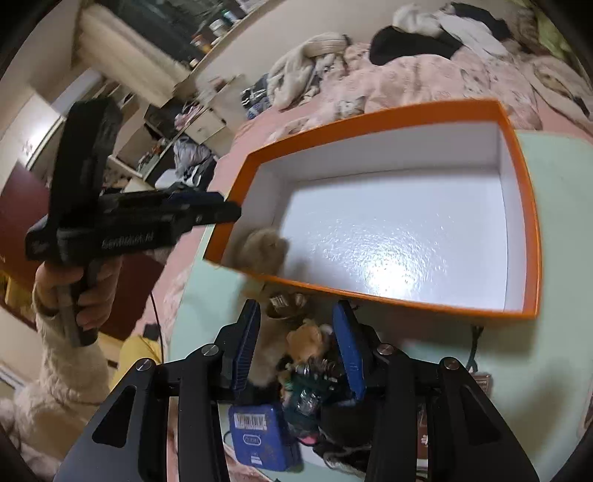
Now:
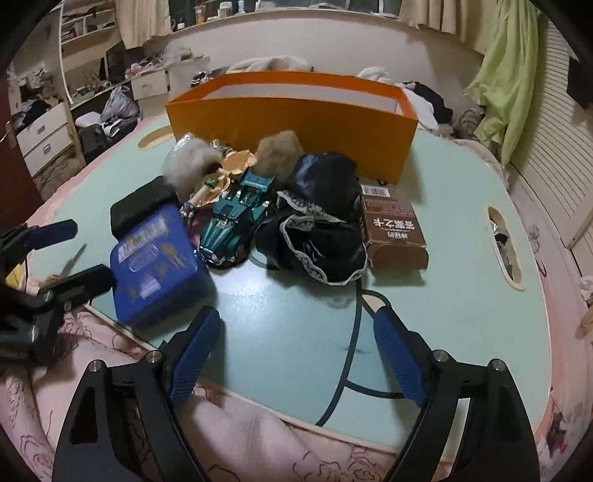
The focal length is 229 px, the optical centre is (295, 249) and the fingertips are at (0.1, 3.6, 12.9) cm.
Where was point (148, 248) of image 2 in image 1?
[254, 434]
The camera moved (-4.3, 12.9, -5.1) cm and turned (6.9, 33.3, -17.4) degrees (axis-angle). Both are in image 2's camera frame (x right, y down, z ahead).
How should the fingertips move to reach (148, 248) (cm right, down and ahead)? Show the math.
Same point in image 1: (254, 434)
Lens distortion: too large to triangulate
Depth ≈ 11.8 cm
Right of the camera ≈ -8.9 cm
Down from the camera ≈ 0.0 cm
From the fingertips = (right, down, depth) − fingertips = (-8.9, 0.0, 11.8) − (0.1, 3.6, 12.9) = (-9.0, -3.6, -1.1) cm
Between the fingers? no
